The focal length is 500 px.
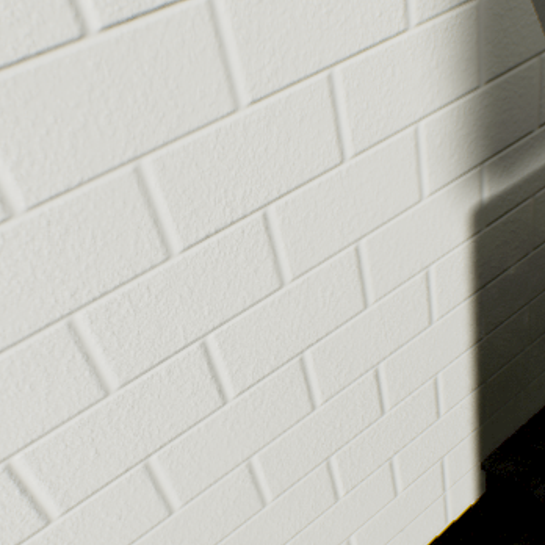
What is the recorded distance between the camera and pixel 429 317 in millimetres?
1342

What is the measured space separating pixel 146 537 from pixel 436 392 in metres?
0.90

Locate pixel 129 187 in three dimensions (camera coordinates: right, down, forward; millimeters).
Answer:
(-223, -128, 774)

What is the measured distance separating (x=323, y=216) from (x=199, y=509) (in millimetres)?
663

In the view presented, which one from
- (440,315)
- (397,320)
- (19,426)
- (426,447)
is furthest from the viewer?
(426,447)

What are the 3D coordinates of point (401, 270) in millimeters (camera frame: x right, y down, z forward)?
(287, 5, 1227)

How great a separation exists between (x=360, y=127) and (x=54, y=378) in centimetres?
73

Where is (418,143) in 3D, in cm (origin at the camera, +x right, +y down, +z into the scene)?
(29, -26, 116)

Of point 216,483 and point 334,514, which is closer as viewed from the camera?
point 216,483

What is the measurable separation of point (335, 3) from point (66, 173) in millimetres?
545

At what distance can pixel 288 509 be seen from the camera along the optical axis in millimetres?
1191

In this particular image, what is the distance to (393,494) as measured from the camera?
4.80 ft

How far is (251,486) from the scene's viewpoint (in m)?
1.09

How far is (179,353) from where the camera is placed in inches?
35.2

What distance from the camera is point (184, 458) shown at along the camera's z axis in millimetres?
952

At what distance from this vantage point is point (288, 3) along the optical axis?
888 mm

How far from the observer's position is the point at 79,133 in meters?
0.71

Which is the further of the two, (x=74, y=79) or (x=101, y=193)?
(x=101, y=193)

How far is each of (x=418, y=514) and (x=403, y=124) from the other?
1177mm

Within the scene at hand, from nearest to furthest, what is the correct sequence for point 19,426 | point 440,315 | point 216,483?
point 19,426, point 216,483, point 440,315

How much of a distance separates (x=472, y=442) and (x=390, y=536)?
40 cm

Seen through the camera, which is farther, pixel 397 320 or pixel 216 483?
pixel 397 320

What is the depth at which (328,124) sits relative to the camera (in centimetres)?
99
